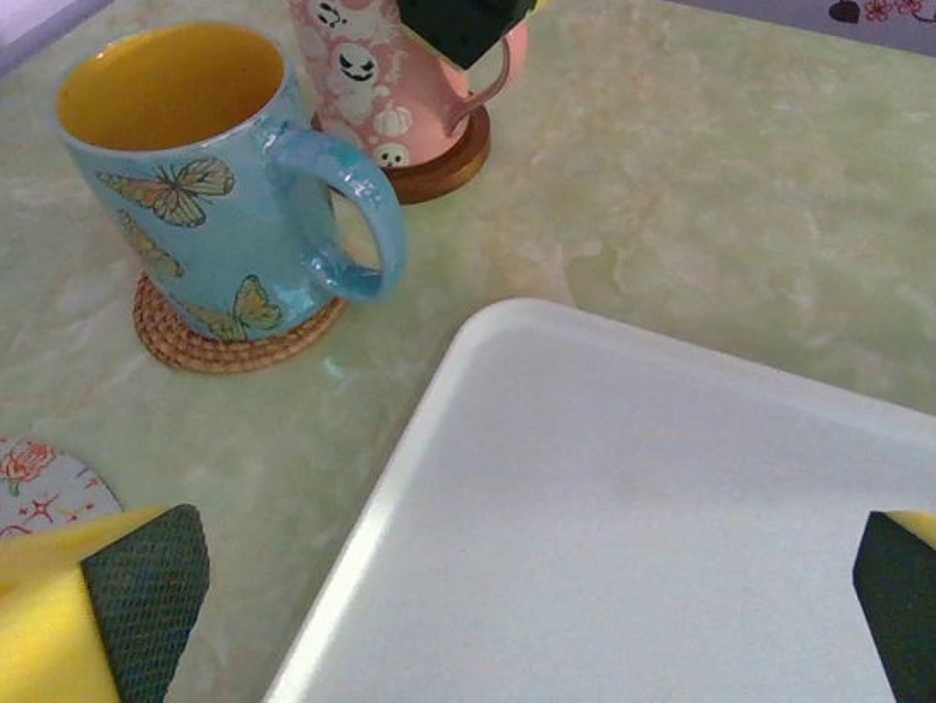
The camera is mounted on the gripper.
shift to point the jaws at the pink cup located at (x=380, y=59) = 72 mm to the left and 12 mm up.
closer to TCP (the floral coaster located at (x=19, y=489)/the blue butterfly mug located at (x=194, y=179)) = The blue butterfly mug.
nearer to end effector the woven coaster located at (x=229, y=339) vs the round wooden coaster located at (x=449, y=171) = The woven coaster.
